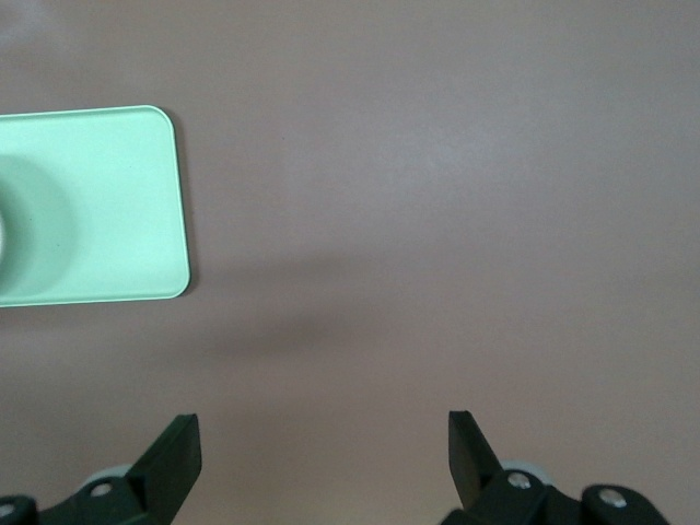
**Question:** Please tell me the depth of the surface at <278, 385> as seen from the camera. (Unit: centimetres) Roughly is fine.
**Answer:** Estimated at 62cm.

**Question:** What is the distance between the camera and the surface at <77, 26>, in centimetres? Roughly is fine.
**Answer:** Looks like 56cm.

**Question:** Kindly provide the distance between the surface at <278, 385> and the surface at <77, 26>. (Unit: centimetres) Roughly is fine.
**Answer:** About 56cm apart.

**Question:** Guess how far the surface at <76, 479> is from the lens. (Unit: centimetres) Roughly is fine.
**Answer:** Approximately 66cm.

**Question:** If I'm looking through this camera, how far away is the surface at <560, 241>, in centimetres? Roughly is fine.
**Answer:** 57cm, roughly.

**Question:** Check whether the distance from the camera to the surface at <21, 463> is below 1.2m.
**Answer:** Yes

